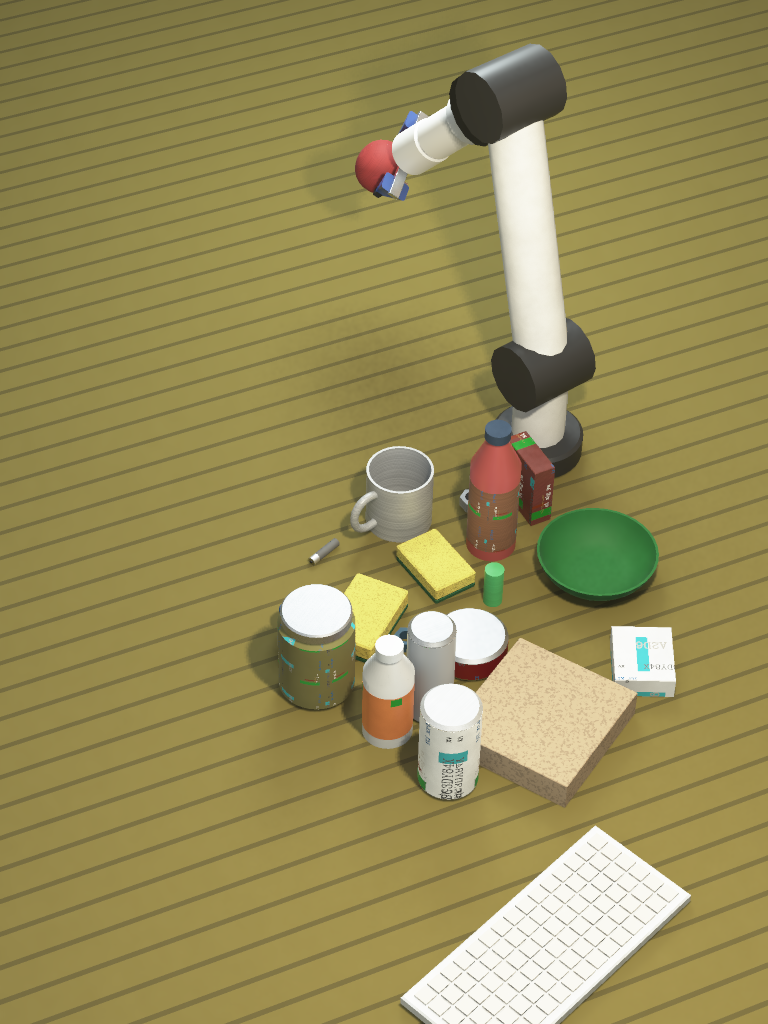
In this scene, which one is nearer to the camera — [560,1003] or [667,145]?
[560,1003]

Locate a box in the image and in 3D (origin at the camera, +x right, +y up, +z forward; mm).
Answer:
(534, 479), at (176, 38, 2915)

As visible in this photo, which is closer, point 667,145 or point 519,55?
point 519,55

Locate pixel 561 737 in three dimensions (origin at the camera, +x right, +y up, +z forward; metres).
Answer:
(0.192, -0.244, 2.694)

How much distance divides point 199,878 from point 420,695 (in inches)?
12.51

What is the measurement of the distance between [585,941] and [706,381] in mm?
890

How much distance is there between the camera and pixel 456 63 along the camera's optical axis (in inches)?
143.22

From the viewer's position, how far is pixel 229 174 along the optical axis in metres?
3.443

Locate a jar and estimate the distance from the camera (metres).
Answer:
[316, 647], 2.688 metres

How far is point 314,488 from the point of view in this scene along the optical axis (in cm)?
301.1

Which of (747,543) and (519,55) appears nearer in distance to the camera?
(519,55)

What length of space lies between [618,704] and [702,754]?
0.351 ft

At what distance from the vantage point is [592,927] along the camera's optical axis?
2.547 metres

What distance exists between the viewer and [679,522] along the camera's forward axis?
2.979 meters

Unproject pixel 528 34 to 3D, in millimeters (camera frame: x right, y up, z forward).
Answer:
(214, 708, 3693)

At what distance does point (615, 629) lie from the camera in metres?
2.819

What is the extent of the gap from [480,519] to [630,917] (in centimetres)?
54.5

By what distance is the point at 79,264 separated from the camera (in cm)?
330.2

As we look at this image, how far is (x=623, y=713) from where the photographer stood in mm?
2725
